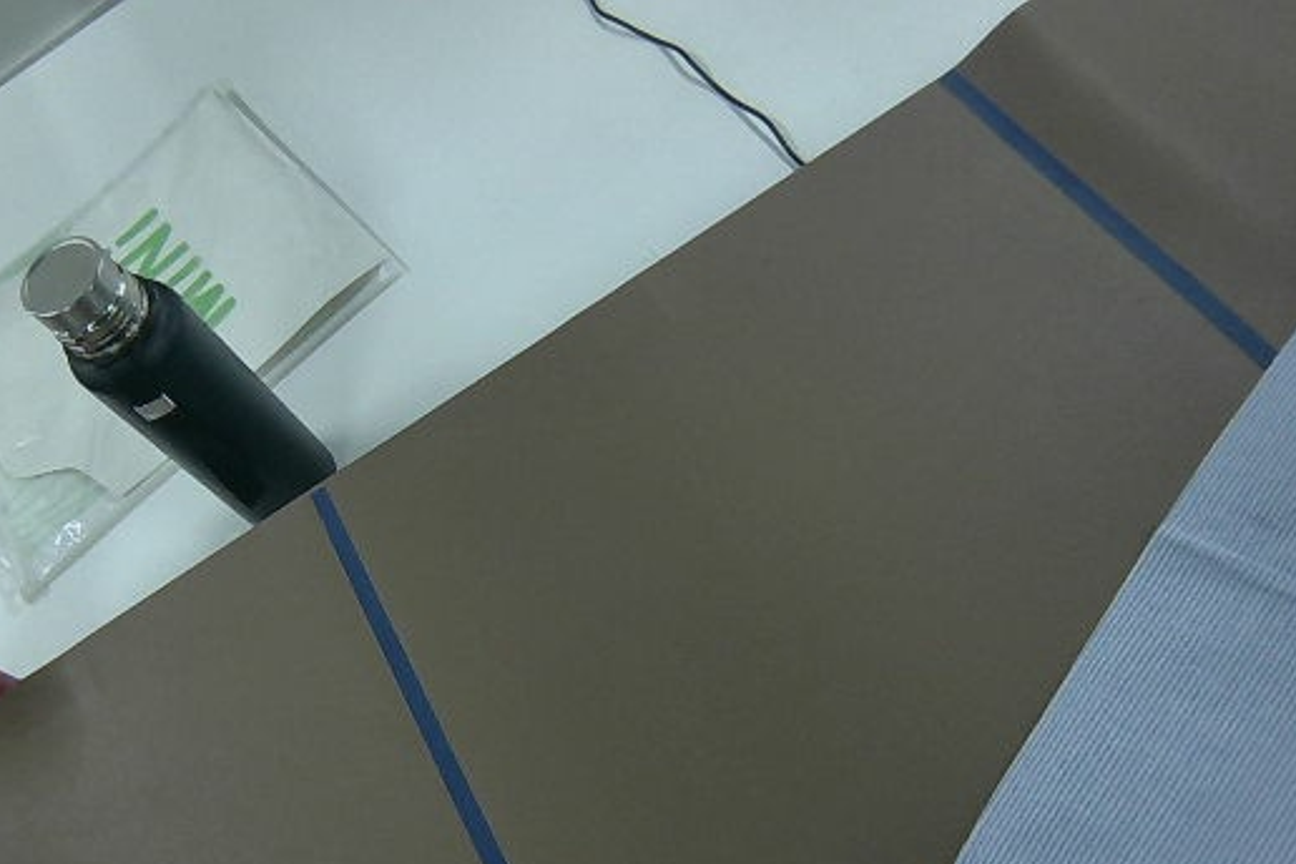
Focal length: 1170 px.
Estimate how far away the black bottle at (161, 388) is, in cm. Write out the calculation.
True span: about 6.7 cm
Edges: (128, 422), (215, 335)
Span in the image = sqrt((215 - 128)^2 + (422 - 335)^2) = 123 px
Depth = focal length * true span / span in the image = 1170 * 6.7 / 123 = 63.7 cm
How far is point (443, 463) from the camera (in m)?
0.62
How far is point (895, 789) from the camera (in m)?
0.48
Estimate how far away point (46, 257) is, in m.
0.60
